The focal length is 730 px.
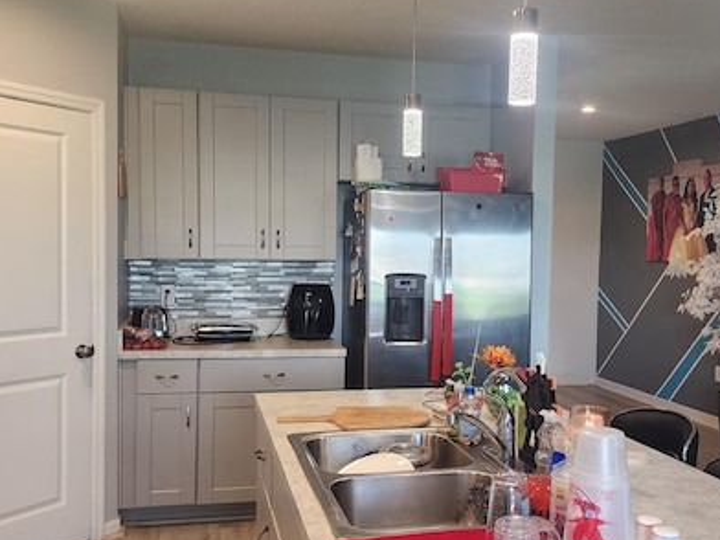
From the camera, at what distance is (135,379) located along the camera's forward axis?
366cm

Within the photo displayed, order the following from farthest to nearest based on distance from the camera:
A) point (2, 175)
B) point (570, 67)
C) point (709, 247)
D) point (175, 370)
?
point (709, 247) → point (570, 67) → point (175, 370) → point (2, 175)

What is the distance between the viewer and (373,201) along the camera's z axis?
3.74 meters

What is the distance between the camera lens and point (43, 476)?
3.26 m

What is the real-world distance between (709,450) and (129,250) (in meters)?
4.27

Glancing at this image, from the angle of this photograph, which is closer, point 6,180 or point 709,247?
point 6,180

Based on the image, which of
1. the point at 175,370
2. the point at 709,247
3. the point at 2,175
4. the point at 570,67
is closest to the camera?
the point at 2,175

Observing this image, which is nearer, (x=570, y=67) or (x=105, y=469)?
(x=105, y=469)

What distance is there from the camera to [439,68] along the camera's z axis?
4.52m

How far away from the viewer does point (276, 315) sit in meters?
4.42

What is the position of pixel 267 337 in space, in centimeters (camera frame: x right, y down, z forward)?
(-55, 41, 437)

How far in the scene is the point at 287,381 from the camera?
382cm

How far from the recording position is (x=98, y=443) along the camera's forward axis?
3.49 meters

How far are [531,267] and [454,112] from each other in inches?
41.8

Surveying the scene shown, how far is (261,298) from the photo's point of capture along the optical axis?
441 cm

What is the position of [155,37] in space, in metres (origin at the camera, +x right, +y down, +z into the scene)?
(-1.14, -1.30, 4.17)

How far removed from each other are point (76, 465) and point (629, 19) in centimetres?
340

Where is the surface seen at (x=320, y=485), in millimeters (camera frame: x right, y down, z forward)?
(-89, 492, 1640)

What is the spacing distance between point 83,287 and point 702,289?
163 inches

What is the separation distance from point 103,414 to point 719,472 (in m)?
2.70

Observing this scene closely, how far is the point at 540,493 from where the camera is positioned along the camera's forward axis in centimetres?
150

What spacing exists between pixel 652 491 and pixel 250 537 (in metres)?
2.48

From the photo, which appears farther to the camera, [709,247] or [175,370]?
[709,247]
